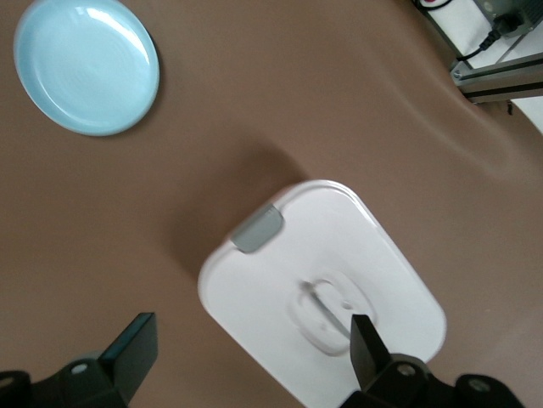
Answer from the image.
> Report the point-to-point distance between the spot at [136, 327] and the spot at [508, 257]. In inches, please.
28.2
> Report the point-to-point distance between the spot at [96, 348] and the spot at [325, 314]. In inches, please.
16.3
> Report the point-to-point distance between the spot at [112, 113] and the spot at [401, 317]. In inches, please.
19.8
